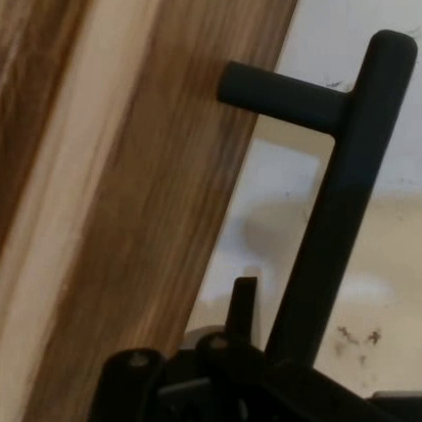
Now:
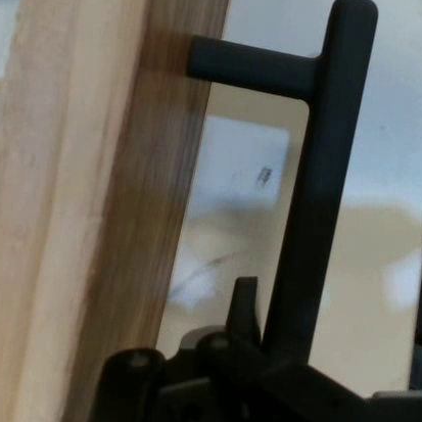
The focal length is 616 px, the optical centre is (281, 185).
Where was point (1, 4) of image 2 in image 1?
out of view
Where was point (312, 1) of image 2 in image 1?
out of view
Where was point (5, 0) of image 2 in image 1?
out of view
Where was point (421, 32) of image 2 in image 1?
out of view
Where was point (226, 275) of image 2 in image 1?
out of view
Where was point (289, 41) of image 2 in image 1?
out of view
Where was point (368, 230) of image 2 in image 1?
out of view
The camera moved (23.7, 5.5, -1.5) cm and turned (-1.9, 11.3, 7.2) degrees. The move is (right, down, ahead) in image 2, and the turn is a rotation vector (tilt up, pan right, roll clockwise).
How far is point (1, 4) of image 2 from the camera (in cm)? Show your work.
Same point in image 1: out of view, so can't triangulate
Depth by eye: about 26.3 cm
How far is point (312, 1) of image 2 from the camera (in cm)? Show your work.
Same point in image 1: out of view, so can't triangulate
Depth by eye: about 25.9 cm
